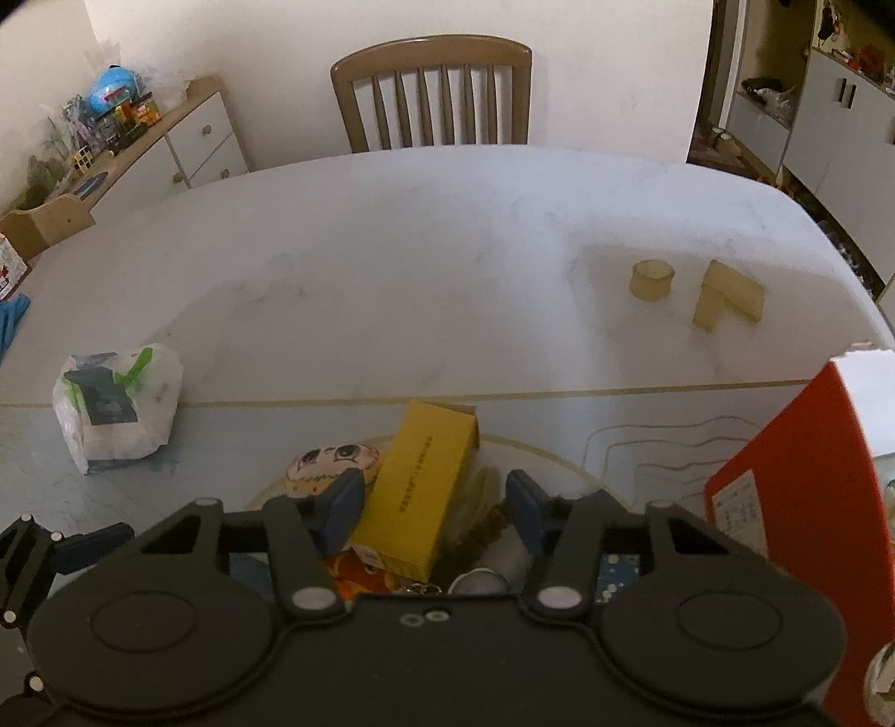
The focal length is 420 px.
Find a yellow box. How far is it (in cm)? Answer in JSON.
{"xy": [419, 492], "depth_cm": 15.7}
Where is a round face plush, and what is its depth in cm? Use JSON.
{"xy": [326, 465], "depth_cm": 17.7}
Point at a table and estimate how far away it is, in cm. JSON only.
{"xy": [391, 252], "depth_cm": 29.5}
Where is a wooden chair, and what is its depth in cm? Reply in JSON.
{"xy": [433, 53], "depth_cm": 72.0}
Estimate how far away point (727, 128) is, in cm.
189.9
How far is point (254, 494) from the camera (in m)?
0.200
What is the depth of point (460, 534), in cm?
17.6
